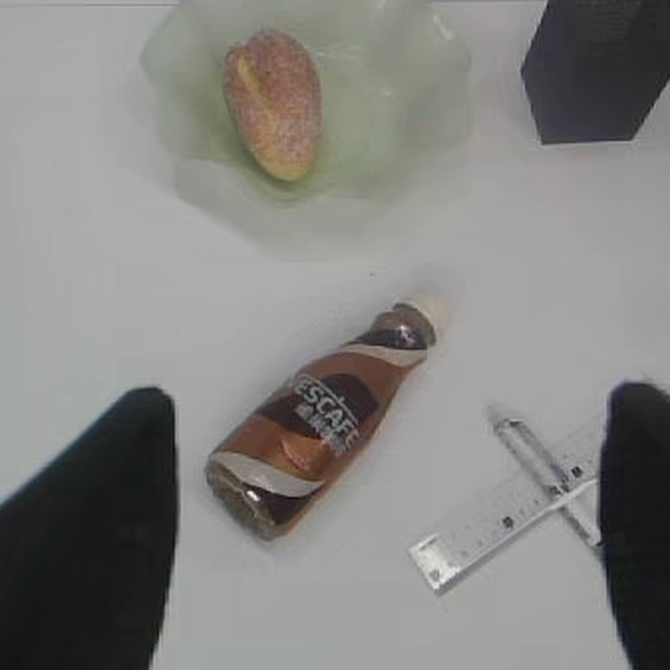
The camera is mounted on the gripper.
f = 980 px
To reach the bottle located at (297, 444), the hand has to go left.
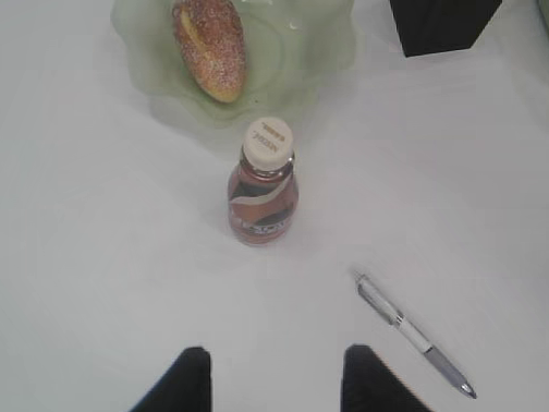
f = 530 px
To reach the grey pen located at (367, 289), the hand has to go right.
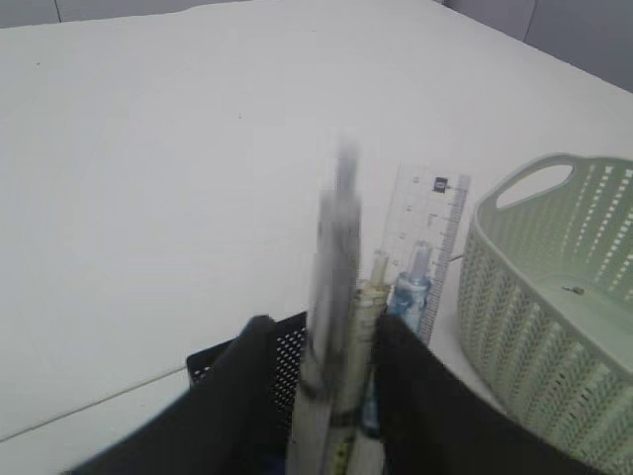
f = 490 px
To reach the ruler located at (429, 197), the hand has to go right.
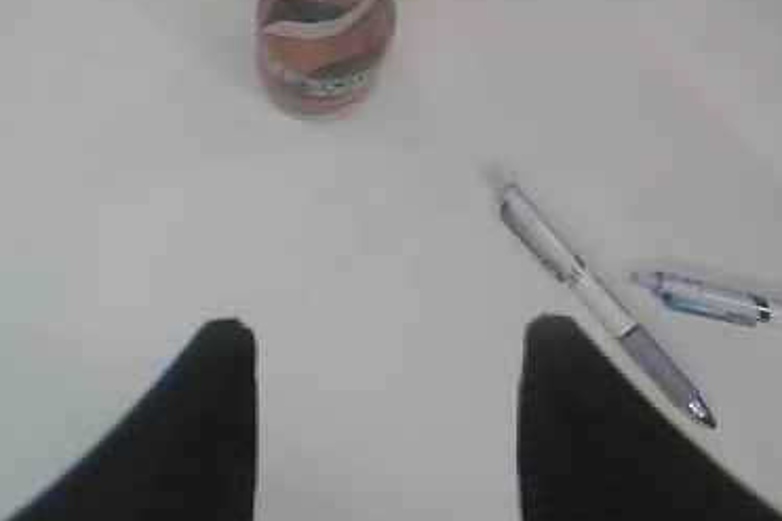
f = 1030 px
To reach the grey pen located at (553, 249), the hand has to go right.
